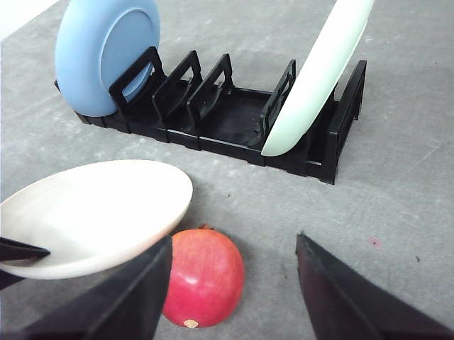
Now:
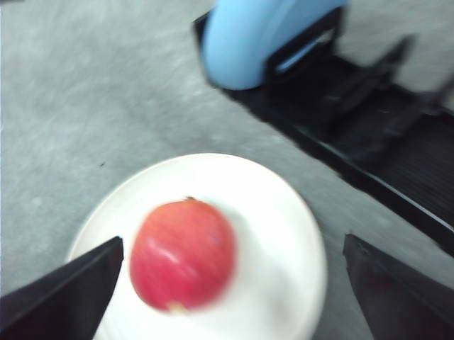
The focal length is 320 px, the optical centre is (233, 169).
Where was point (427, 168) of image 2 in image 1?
[234, 123]
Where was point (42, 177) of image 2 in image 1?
out of view
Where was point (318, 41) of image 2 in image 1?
[151, 71]
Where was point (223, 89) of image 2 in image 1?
[94, 122]
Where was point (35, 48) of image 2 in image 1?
out of view
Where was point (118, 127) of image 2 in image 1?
[20, 173]
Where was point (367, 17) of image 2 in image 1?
[187, 51]
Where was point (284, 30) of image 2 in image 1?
[114, 66]
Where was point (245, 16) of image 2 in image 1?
[79, 62]
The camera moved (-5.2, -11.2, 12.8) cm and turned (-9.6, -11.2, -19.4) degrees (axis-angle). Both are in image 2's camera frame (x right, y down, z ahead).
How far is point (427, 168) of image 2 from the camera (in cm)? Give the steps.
Match in image 1: (234, 123)
Lens distortion: small
Without the rotation = (234, 123) rotated by (9.6, 11.2, 19.4) degrees = (323, 80)
Parallax in x = 323 - 427 = -104 px
Pixels from centre = 323 - 233 = 90 px
Depth = (focal length * move right - pixels from centre * move ahead) / parallax = (320 * (-5.2) - 90 * 12.8) / (-104) = (-1664 - 1152) / (-104) = -2816 / (-104) = 27.1 cm
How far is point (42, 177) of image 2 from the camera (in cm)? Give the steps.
Match in image 1: out of view, so can't triangulate
Depth: about 34.8 cm
